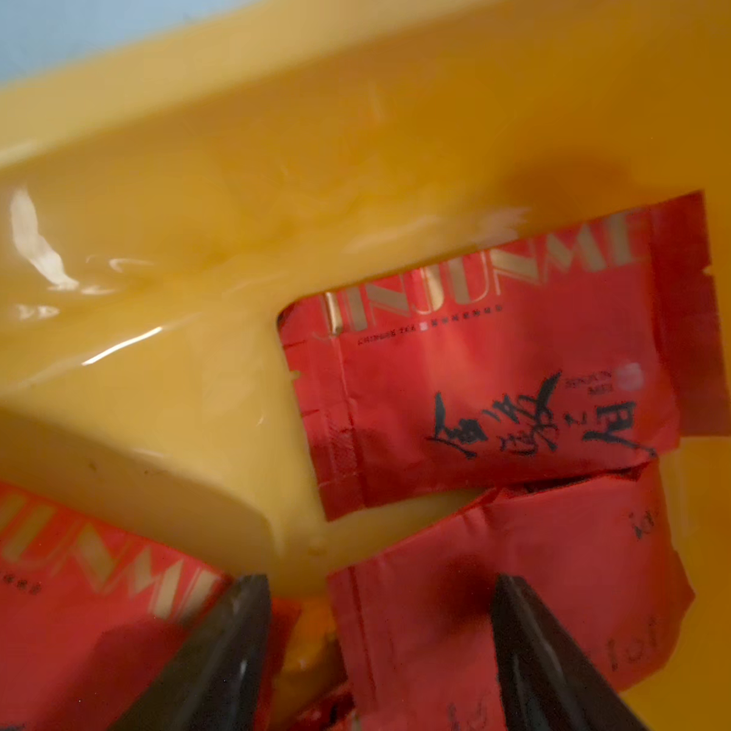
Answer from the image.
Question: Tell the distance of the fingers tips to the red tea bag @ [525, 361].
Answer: 6.0 cm

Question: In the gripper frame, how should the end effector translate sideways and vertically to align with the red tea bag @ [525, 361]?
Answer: right: 3.1 cm, up: 4.7 cm

